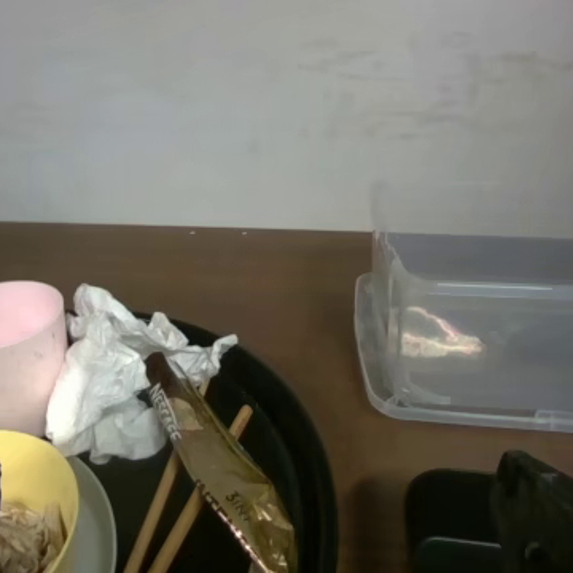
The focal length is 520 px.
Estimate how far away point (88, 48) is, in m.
0.557
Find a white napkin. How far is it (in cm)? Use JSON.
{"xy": [99, 420], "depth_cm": 31.2}
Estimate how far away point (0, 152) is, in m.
0.630
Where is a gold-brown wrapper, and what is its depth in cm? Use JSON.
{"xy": [234, 484], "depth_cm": 26.6}
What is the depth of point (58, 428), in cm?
29.8
